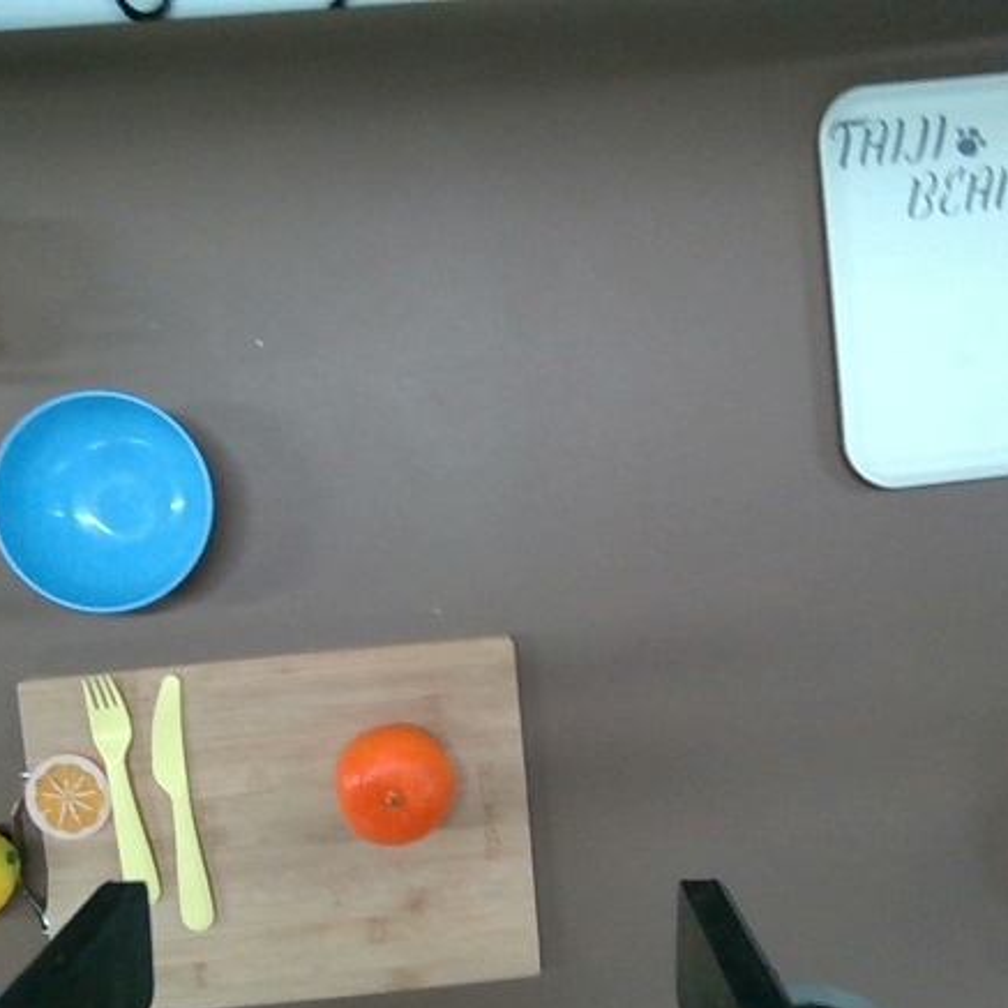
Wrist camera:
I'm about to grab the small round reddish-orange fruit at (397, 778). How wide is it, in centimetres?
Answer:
7.4 cm
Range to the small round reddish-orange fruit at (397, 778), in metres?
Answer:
0.544 m
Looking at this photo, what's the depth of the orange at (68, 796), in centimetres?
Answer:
59.0 cm
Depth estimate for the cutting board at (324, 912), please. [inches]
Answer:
23.9 in
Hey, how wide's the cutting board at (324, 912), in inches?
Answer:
9.9 in
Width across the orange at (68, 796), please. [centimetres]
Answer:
5.5 cm
